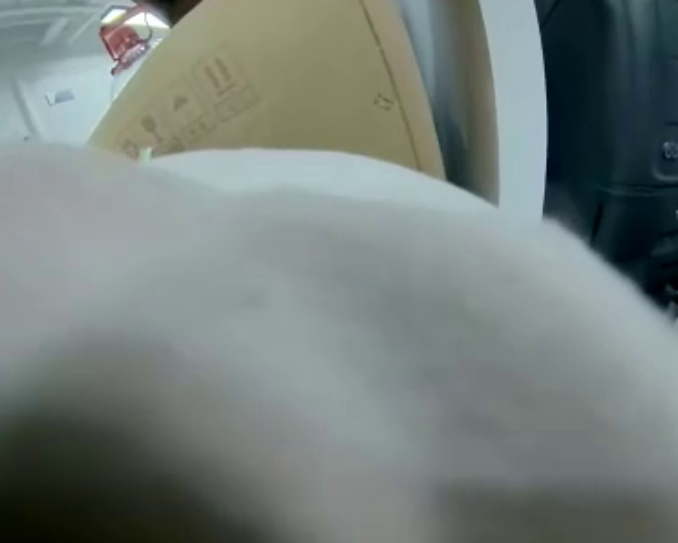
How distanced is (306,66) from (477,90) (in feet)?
1.331

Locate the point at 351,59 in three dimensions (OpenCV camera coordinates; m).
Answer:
(0.016, -0.193, 0.221)

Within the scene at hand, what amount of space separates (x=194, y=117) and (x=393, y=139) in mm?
223

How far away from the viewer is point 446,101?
0.718 metres

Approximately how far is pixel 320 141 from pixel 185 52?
173 mm

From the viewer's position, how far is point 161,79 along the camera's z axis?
0.780 feet

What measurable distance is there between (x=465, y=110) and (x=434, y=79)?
0.332 meters

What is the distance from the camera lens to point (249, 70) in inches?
9.15

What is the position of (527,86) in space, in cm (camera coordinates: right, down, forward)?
(31.3, -30.3, 37.1)

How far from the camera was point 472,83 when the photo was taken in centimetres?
47.9

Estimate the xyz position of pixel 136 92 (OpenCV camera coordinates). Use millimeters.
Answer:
(-234, -221, 248)

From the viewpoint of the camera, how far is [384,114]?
10.04 inches

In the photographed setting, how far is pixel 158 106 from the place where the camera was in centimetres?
26.1

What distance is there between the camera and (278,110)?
26.1cm

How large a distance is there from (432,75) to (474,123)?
0.416 metres

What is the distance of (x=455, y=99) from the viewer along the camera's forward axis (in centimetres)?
63.0

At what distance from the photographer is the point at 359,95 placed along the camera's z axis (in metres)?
0.245

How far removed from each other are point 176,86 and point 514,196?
1.852ft
